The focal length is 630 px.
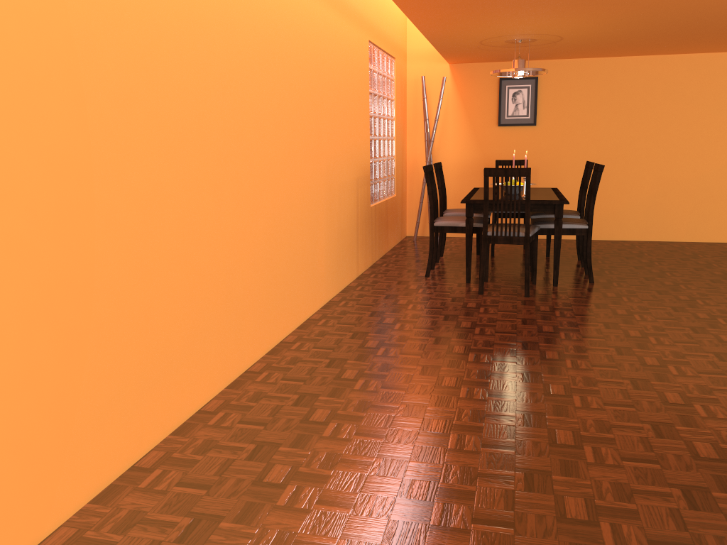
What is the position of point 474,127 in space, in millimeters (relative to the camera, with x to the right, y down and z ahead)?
(1102, -1440, 6246)

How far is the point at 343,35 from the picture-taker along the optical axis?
4.02m

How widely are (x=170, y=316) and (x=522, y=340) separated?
68.4 inches

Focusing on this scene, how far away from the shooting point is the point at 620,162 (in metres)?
6.00

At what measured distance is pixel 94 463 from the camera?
1743mm

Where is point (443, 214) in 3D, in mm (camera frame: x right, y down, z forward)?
(639, -463, 5041)

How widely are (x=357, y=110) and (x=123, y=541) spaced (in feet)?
11.3

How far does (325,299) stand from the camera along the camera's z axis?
3.84 meters

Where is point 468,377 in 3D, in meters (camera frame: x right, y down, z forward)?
(0.43, 0.44, 2.60)

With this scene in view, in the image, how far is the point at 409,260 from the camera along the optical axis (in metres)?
5.26

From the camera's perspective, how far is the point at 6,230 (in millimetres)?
1414

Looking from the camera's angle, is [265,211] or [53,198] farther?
[265,211]

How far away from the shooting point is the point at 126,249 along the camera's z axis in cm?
185

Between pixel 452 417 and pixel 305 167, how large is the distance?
5.61 ft

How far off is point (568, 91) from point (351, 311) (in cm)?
363

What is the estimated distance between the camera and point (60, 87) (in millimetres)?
1566

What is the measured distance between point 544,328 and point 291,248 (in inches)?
54.2

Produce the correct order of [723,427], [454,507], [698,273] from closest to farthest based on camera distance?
[454,507] → [723,427] → [698,273]

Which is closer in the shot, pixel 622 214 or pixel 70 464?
pixel 70 464

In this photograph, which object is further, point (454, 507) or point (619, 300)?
point (619, 300)

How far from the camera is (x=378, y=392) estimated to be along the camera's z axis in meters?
2.46

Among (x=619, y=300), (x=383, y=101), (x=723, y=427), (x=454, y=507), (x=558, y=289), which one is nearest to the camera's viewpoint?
(x=454, y=507)

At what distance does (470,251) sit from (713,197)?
3.03 meters
